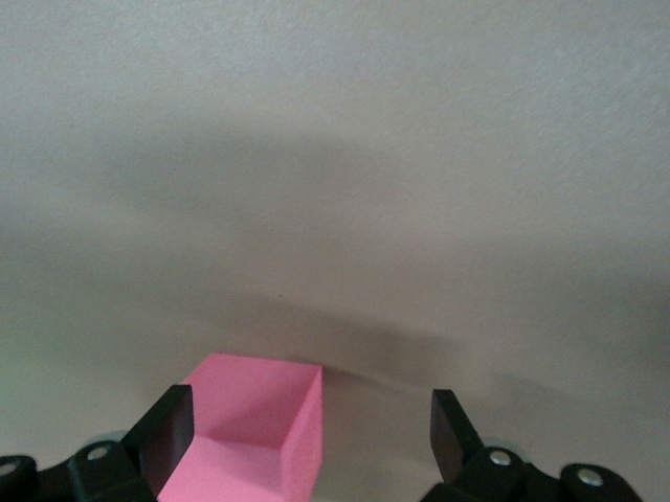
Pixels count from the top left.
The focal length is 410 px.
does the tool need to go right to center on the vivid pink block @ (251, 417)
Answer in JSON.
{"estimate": false}
